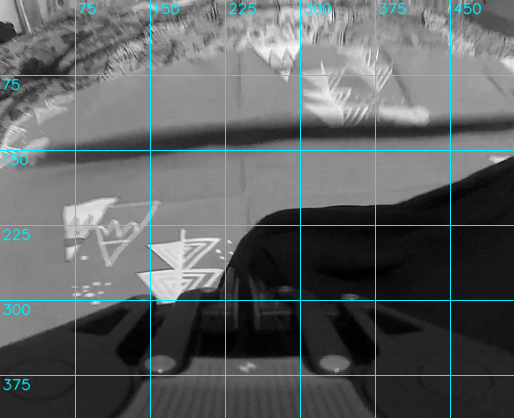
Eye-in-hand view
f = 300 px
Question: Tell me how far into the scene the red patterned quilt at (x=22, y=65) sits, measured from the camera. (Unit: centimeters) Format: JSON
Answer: {"answer_cm": 45.0}

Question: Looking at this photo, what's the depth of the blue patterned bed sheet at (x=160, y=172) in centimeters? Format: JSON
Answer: {"answer_cm": 35.6}

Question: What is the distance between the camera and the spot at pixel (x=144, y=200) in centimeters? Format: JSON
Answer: {"answer_cm": 31.5}

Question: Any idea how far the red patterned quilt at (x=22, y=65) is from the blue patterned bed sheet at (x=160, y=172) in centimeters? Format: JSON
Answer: {"answer_cm": 50.7}

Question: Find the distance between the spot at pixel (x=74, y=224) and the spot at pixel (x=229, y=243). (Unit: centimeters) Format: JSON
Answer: {"answer_cm": 19.1}

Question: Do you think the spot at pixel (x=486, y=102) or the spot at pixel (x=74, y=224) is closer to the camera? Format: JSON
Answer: {"answer": "spot at pixel (x=74, y=224)"}

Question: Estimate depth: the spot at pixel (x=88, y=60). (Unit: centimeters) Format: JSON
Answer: {"answer_cm": 51.4}

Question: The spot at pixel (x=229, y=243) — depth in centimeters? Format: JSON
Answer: {"answer_cm": 26.1}

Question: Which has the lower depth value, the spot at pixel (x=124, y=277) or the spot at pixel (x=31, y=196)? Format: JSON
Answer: {"answer": "spot at pixel (x=124, y=277)"}

